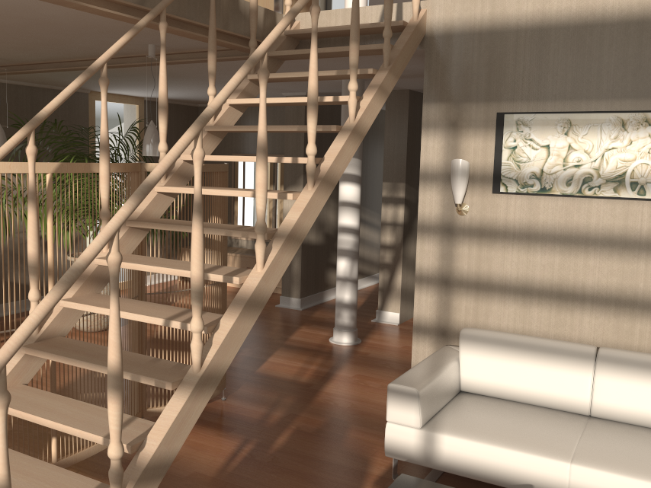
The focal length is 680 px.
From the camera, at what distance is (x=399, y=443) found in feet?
11.2

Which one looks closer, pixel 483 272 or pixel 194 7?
pixel 194 7

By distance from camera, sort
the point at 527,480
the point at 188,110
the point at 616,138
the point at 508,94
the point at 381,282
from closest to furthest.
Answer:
the point at 527,480
the point at 616,138
the point at 508,94
the point at 381,282
the point at 188,110

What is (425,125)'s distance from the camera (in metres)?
4.35

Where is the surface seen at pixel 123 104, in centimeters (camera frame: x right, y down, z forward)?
(-246, -170, 813)

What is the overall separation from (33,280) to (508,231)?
2708mm

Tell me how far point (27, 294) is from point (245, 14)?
171 inches

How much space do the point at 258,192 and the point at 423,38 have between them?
2.04 metres

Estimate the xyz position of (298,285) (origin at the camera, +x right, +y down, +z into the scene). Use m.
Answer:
(-0.31, 0.46, 7.59)

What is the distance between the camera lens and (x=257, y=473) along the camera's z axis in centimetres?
363

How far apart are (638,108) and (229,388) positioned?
10.6 ft

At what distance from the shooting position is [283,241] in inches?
118

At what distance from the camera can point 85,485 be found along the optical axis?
2.41m

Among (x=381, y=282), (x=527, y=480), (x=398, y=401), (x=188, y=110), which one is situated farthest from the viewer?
(x=188, y=110)

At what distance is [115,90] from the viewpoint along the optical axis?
7593 mm

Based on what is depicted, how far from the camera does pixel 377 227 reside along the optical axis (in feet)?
30.6

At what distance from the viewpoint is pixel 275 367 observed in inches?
216

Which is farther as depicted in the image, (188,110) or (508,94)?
(188,110)

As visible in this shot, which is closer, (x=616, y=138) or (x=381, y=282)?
(x=616, y=138)

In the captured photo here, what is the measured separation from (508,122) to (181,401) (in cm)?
264

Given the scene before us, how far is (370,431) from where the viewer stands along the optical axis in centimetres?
426

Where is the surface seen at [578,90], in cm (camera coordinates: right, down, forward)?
(144, -88, 390)

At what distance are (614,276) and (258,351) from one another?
3.10m
